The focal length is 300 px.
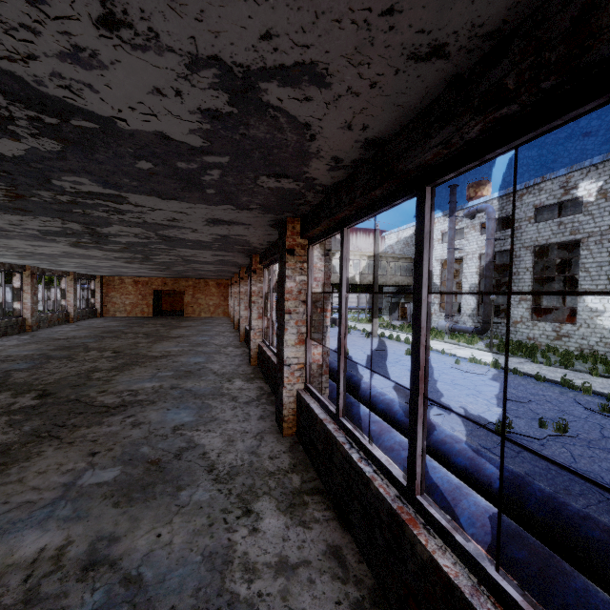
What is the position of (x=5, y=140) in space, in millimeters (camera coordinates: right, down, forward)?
(-2234, -1226, 2273)

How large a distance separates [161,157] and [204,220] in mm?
2214

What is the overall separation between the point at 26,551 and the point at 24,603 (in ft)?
1.78

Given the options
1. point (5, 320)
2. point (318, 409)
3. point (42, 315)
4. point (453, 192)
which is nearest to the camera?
point (318, 409)

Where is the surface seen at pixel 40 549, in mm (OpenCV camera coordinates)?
(-2139, 1977, 2467)

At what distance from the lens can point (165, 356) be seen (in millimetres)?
9781

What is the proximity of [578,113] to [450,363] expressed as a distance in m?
15.8

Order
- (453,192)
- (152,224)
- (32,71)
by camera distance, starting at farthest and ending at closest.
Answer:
(453,192), (152,224), (32,71)

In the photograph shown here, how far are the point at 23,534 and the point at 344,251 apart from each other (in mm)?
3836

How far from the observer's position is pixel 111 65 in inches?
58.6

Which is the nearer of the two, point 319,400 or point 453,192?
point 319,400

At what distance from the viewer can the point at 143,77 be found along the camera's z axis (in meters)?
1.57

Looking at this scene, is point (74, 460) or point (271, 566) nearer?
point (271, 566)

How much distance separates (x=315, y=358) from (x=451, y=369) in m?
11.7

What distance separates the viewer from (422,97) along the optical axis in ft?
5.52

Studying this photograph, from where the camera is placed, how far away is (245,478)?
3.46 meters

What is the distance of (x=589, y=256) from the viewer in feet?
57.9

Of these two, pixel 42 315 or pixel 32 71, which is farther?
pixel 42 315

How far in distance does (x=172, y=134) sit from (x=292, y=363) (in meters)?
3.20

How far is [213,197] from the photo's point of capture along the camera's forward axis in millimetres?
3545

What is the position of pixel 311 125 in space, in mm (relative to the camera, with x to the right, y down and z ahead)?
(40, -1167, 1981)

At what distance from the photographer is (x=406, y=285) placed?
111 feet

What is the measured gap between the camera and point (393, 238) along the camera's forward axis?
37.4 meters
